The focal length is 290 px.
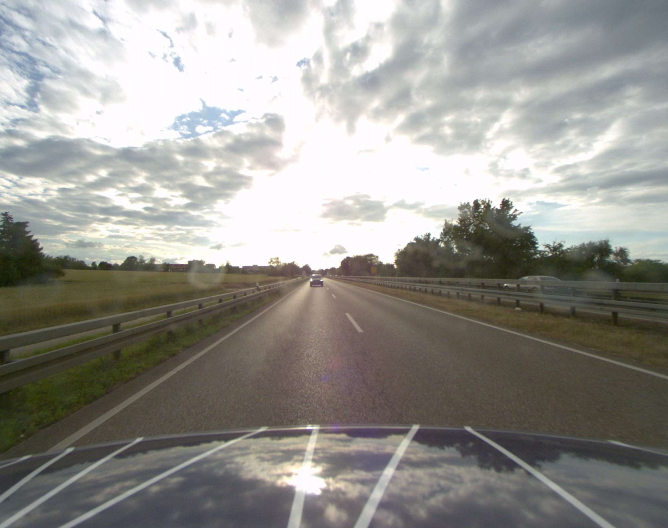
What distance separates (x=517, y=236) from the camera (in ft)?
106

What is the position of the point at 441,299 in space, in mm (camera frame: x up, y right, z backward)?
(-2153, 6413, -18026)

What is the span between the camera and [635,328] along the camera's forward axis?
341 inches

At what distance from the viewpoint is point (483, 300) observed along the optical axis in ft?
50.2

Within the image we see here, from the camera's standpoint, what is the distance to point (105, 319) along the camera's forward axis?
1606 cm

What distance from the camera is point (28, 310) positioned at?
13000 mm

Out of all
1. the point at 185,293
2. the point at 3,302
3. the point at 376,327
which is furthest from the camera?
the point at 185,293

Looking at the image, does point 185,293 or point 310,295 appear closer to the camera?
point 310,295

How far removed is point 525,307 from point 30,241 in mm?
53445

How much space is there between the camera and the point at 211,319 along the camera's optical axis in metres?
9.22

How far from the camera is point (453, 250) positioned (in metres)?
44.9

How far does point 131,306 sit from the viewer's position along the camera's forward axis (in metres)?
20.0

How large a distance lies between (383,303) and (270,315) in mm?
6370

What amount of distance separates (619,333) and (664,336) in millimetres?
786

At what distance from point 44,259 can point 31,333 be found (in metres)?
35.7

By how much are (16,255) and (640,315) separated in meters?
53.8

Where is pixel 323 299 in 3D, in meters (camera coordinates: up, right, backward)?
(-2.40, -0.76, -19.43)

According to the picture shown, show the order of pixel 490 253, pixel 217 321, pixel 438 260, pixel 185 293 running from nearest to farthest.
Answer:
1. pixel 217 321
2. pixel 185 293
3. pixel 490 253
4. pixel 438 260

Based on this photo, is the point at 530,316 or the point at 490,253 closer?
the point at 530,316

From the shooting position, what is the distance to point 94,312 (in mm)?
16456

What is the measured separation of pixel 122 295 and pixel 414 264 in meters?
53.8

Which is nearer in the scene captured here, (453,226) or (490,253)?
(490,253)

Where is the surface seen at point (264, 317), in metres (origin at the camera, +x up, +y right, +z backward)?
(-2.20, -2.90, -11.86)
